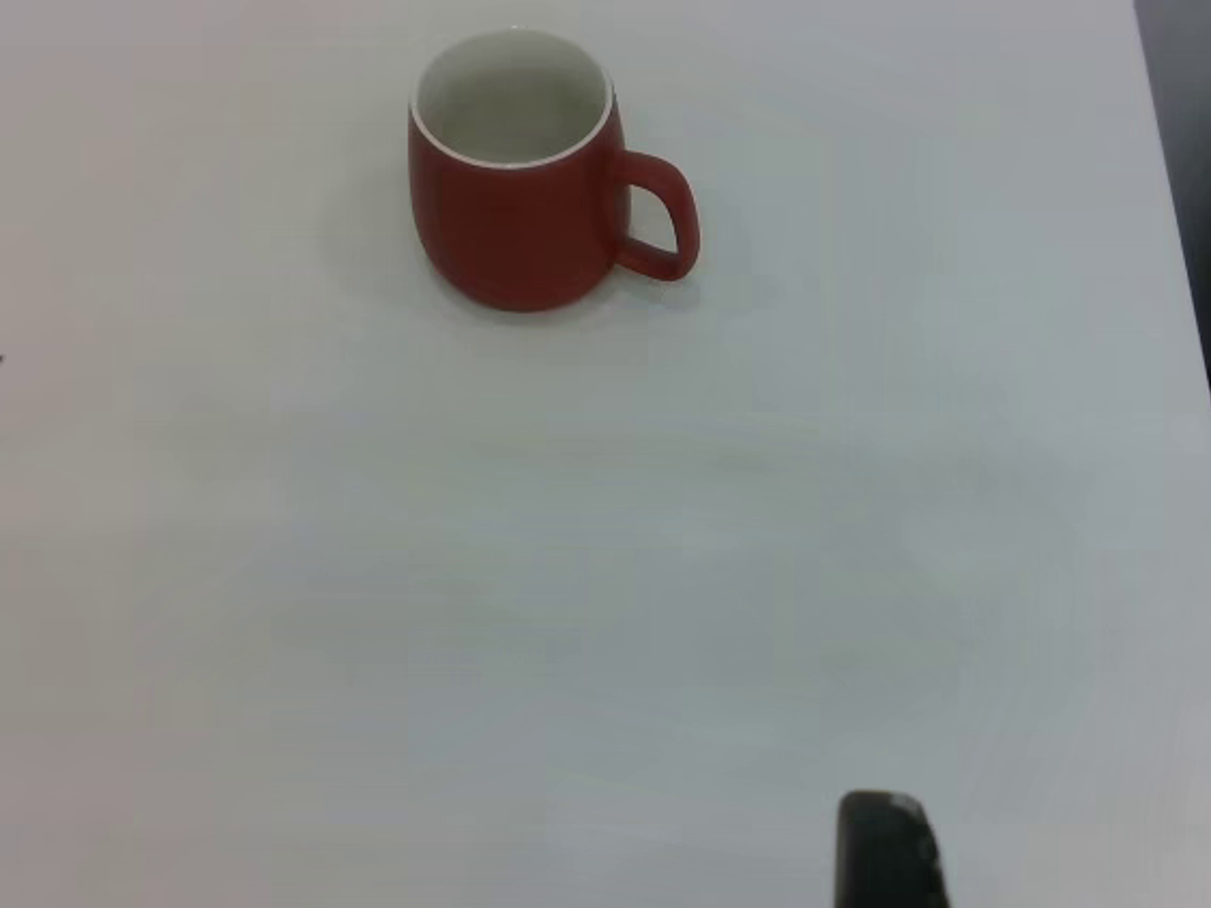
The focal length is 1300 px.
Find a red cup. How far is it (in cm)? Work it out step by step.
Pixel: (520, 172)
Edge pixels: (411, 197), (626, 146)
Size in pixels = sqrt((626 - 411)^2 + (197 - 146)^2) = 221 px
Physical size: about 9.3 cm
Distance = focal length * physical size / size in pixels = 1300 * 9.3 / 221 = 54.7 cm
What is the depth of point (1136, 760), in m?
0.494
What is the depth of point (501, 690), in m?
0.500
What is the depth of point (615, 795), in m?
0.482
